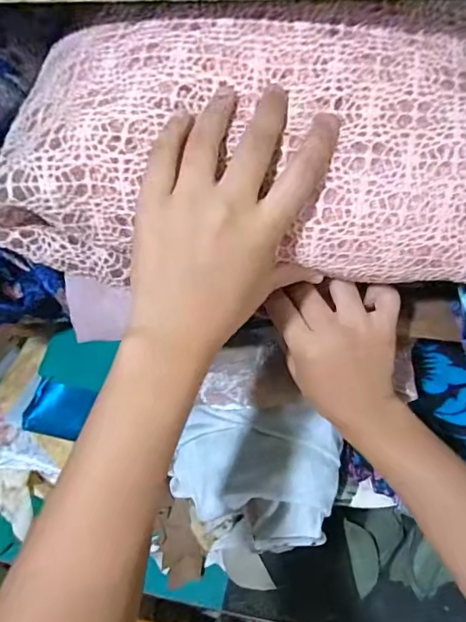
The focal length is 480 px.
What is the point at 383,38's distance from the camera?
28.4 cm

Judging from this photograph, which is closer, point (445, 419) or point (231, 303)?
point (231, 303)

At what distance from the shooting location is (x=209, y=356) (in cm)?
25.4

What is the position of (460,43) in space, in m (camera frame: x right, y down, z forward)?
(0.129, -0.149, 0.291)

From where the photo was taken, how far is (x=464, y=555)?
0.272 meters

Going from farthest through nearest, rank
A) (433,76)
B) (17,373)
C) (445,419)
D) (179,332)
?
(17,373) → (445,419) → (433,76) → (179,332)

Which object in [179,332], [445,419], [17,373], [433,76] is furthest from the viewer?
[17,373]

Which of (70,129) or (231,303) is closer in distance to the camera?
(231,303)

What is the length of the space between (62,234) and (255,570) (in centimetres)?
58.9

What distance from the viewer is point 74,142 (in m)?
0.280

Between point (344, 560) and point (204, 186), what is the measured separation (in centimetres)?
61.7

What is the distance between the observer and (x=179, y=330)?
24.8 cm

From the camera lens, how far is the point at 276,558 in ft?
2.234

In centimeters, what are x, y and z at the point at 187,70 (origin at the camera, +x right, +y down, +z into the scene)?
(-2.4, -13.0, 28.8)

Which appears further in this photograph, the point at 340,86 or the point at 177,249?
the point at 340,86

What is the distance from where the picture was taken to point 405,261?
0.899 feet

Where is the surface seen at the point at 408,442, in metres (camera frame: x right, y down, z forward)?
(0.117, 0.088, 0.309)

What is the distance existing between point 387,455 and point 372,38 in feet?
0.811

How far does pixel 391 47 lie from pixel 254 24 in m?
0.077

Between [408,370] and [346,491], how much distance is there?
17.0 cm

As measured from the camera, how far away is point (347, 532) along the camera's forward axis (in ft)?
2.213

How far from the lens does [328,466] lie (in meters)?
0.469

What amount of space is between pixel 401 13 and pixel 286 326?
192 mm
